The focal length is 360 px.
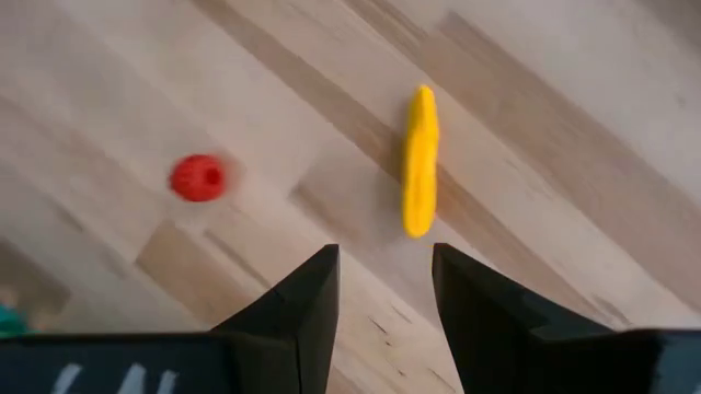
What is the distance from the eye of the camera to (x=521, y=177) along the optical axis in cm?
15.8

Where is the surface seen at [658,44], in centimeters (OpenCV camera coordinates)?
(12.0, -6.1, 14.0)

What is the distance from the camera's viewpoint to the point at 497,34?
14.7cm

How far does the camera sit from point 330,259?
0.092 meters

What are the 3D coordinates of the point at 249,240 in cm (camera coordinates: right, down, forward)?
(-5.6, 2.2, 18.3)

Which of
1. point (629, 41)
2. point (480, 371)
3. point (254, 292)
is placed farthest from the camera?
point (254, 292)

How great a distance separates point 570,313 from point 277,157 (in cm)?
13.9

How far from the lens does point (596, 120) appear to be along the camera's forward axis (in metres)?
0.149

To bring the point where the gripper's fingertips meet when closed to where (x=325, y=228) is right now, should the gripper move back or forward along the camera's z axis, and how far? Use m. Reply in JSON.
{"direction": "forward", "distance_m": 0.067}

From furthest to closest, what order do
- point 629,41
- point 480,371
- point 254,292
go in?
point 254,292 > point 629,41 > point 480,371

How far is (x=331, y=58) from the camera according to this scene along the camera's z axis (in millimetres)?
158

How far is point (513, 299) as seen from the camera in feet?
0.224

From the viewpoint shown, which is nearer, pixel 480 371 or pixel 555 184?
pixel 480 371

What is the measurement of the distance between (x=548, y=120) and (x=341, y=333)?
0.143m

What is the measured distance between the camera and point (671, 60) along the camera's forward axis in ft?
0.460

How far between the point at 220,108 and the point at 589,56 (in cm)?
16.4

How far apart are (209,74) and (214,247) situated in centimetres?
8.7

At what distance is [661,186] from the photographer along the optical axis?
5.94 inches

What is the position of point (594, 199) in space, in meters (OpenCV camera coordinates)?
(0.105, 0.001, 0.156)

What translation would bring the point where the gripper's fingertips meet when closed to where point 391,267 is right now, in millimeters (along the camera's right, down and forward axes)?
(7, 16, 67)

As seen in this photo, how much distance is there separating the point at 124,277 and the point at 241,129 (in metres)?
0.113

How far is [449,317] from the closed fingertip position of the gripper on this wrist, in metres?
0.026

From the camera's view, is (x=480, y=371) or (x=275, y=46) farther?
(x=275, y=46)

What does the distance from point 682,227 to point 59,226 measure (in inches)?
12.33

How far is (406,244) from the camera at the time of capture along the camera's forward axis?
0.565 ft

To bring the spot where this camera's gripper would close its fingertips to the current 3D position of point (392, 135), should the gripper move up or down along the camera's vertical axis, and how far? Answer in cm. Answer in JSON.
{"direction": "up", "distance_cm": 4.7}

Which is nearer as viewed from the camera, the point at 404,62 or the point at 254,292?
the point at 404,62
